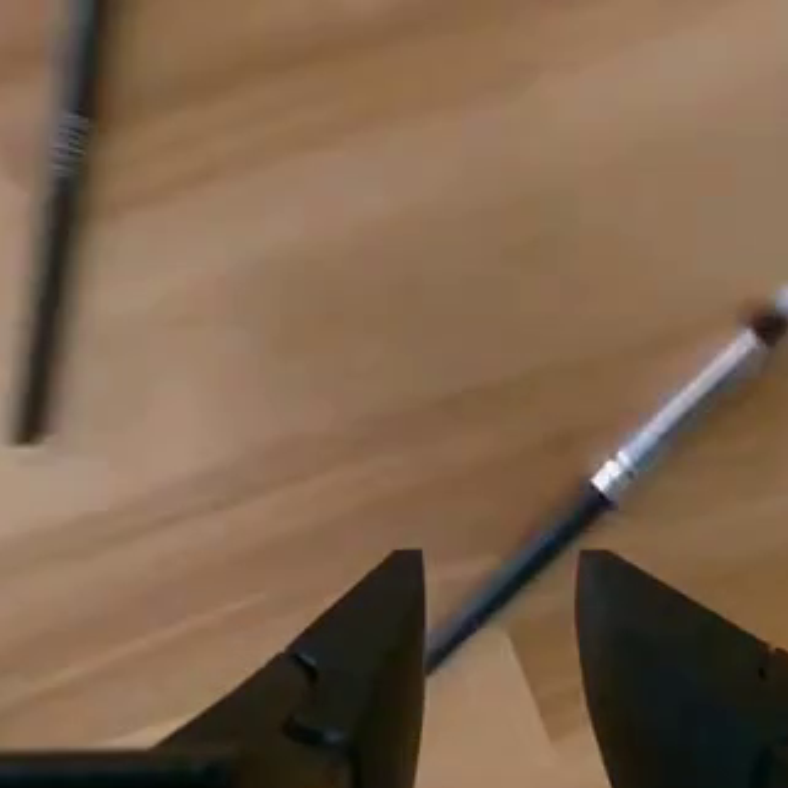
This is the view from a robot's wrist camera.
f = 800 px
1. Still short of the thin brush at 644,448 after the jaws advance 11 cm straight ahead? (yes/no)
No.
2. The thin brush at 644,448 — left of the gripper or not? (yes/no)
No.
